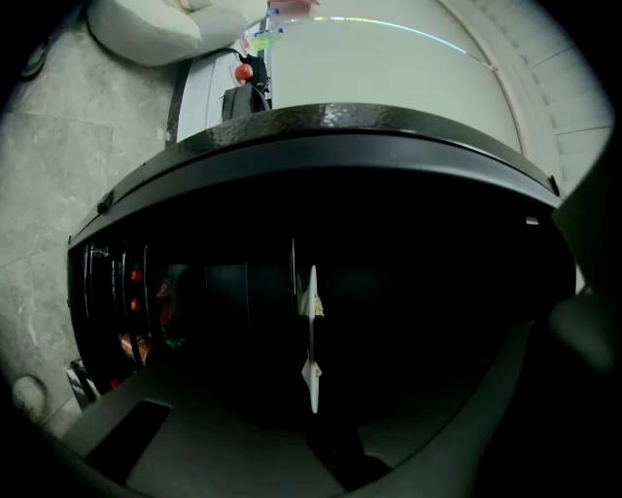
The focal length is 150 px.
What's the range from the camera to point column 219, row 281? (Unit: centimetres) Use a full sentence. The camera sees point column 219, row 281 at a depth of 33 cm.
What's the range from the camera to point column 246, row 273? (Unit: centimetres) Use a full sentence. The camera sees point column 246, row 273 at a depth of 32 cm.
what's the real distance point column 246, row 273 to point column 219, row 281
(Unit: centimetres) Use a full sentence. The straight-line distance between point column 246, row 273 and point column 219, row 281 is 9 cm.
